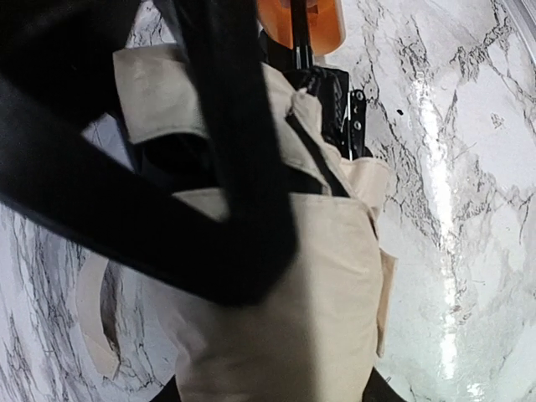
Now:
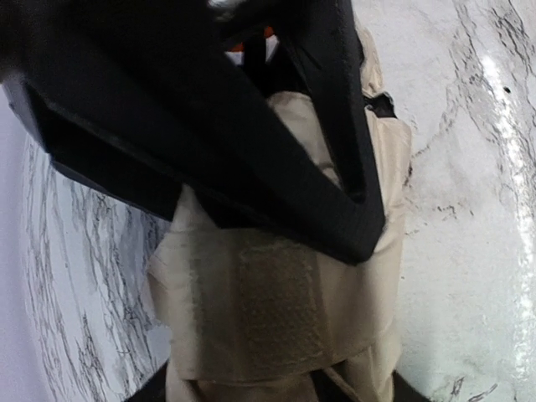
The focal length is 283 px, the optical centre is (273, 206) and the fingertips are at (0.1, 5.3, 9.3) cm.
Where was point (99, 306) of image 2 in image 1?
[25, 306]
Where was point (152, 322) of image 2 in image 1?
[73, 319]
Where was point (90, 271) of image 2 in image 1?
[16, 270]
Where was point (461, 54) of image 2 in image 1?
[361, 78]
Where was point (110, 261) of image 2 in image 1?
[36, 260]
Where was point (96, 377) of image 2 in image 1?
[25, 379]
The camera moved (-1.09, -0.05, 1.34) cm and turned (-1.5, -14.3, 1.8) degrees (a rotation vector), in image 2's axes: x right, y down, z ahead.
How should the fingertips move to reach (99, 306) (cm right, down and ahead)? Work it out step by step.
Match in image 1: (25, 306)
Lens distortion: too large to triangulate
Depth ≈ 18.8 cm
Right of the camera ≈ -14.0 cm
Down from the camera ≈ 8.0 cm
From the fingertips = (right, down, depth) - fingertips = (-14.0, 8.0, 18.8) - (0.1, 5.3, 9.3) = (-14.1, 2.7, 9.5) cm
Between the fingers? no
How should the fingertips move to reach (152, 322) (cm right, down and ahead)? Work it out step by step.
Match in image 1: (73, 319)
Lens distortion: too large to triangulate
Depth ≈ 15.2 cm
Right of the camera ≈ -7.4 cm
Down from the camera ≈ 7.0 cm
From the fingertips = (right, down, depth) - fingertips = (-7.4, 7.0, 15.2) - (0.1, 5.3, 9.3) = (-7.5, 1.7, 5.9) cm
Between the fingers? no
